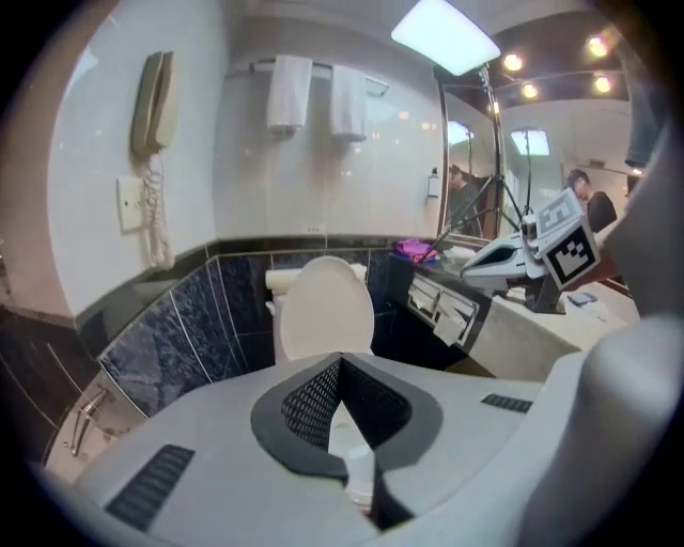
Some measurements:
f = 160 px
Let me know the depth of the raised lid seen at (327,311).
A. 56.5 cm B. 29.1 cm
A. 56.5 cm
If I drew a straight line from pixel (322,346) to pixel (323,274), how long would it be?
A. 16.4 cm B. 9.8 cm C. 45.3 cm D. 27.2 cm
D. 27.2 cm
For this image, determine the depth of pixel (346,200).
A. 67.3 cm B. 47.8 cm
A. 67.3 cm
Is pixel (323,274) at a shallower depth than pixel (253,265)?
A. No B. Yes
B. Yes
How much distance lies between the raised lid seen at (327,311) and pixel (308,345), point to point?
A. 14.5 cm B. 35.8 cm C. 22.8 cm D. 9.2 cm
A. 14.5 cm
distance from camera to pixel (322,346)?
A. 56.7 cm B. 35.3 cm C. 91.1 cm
A. 56.7 cm
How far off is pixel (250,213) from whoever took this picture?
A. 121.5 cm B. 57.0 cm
B. 57.0 cm
